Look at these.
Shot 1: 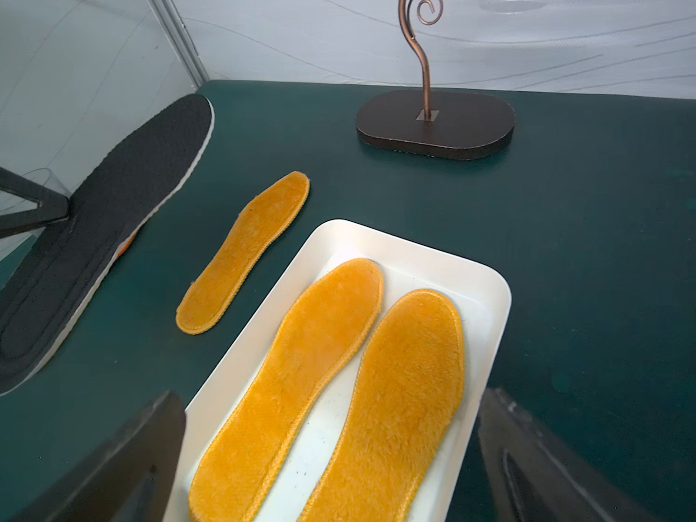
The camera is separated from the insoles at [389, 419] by 24 centimetres.
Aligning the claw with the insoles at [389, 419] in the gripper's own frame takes 5 centimetres right and 14 centimetres down.
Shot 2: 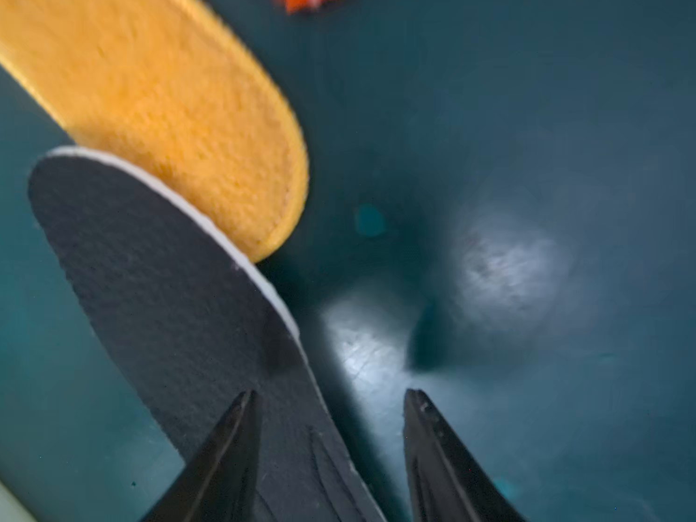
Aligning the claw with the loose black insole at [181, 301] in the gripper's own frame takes 5 centimetres left and 2 centimetres up.
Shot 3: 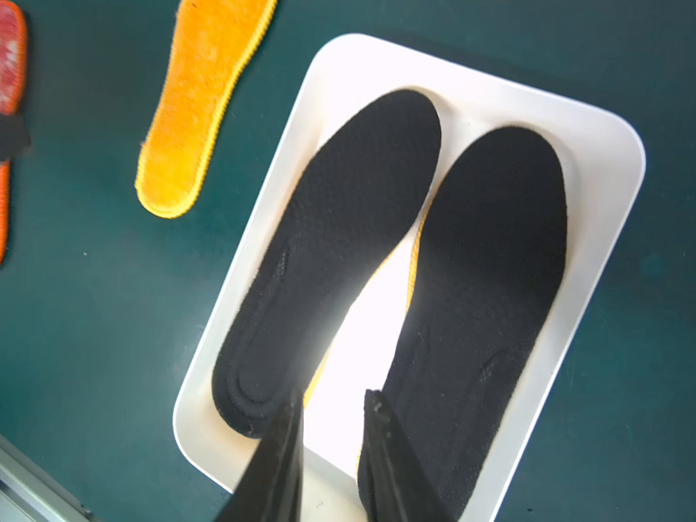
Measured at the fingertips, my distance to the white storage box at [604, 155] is 20 centimetres.
